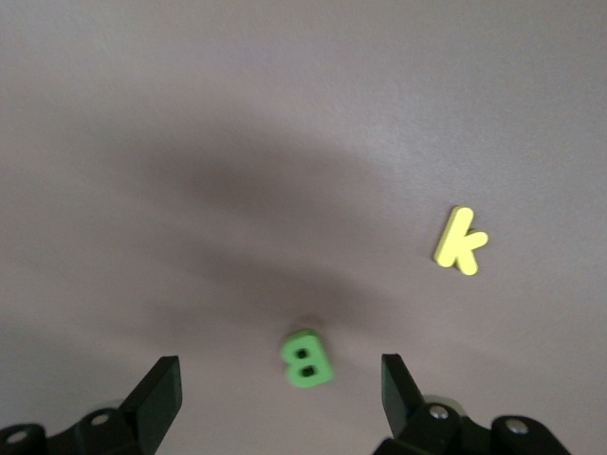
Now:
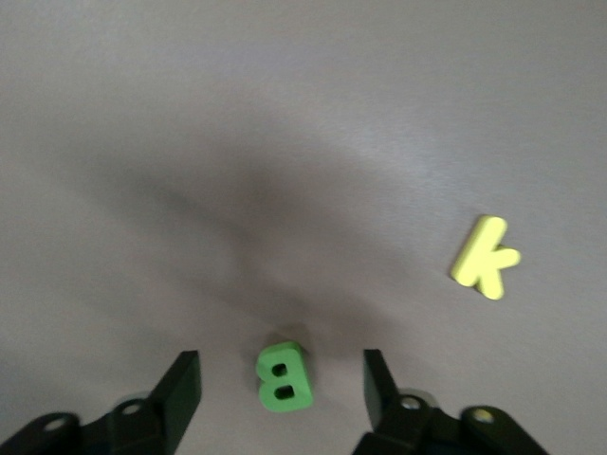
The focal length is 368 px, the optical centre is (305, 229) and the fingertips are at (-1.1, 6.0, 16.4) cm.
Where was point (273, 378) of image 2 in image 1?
[296, 360]
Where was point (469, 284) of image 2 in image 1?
[449, 265]
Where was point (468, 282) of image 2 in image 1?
[448, 263]
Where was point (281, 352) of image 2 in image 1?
[301, 338]
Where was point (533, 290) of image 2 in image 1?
[503, 263]
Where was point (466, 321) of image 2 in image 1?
[450, 295]
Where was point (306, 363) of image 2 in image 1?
[324, 345]
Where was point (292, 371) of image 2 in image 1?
[313, 353]
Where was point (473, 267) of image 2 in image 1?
[451, 250]
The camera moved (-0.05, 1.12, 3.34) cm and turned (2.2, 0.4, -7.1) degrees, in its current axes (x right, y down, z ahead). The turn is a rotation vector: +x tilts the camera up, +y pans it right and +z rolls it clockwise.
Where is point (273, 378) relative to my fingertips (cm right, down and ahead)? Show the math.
Same point in image 1: (296, 360)
Lens distortion: small
Without the rotation = (296, 360) rotated by (-2.2, -0.4, 7.1) degrees = (276, 374)
Parallax in y = 374 - 378 = -4 px, too small to triangulate
Estimated depth ≈ 16.8 cm
Right of the camera = (x - centre x) * depth / focal length = (273 - 305) * 16.8 / 368 = -1.5 cm
Down from the camera = (y - centre y) * depth / focal length = (378 - 229) * 16.8 / 368 = 6.8 cm
Offset = (right, down, depth) - fingertips = (-1.5, 6.8, 16.8) - (-1.1, 6.0, 16.4) = (-0.4, 0.8, 0.4) cm
Between the fingers? yes
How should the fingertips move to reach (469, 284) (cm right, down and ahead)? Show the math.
Same point in image 1: (449, 265)
Lens distortion: small
Without the rotation = (449, 265) rotated by (-2.2, -0.4, 7.1) degrees = (440, 297)
Parallax in x = 440 - 469 = -29 px
Pixels from centre = 440 - 305 = 135 px
Depth = (focal length * move right - pixels from centre * move ahead) / parallax = (368 * (-0.05) - 135 * 3.34) / (-29) = (-18.4 - 450.9) / (-29) = -469.3 / (-29) = 16.2 cm
Right of the camera = (x - centre x) * depth / focal length = (469 - 305) * 16.2 / 368 = 7.2 cm
Down from the camera = (y - centre y) * depth / focal length = (284 - 229) * 16.2 / 368 = 2.4 cm
Offset = (right, down, depth) - fingertips = (7.2, 2.4, 16.2) - (-1.1, 6.0, 16.4) = (8.3, -3.6, -0.2) cm
Between the fingers? no
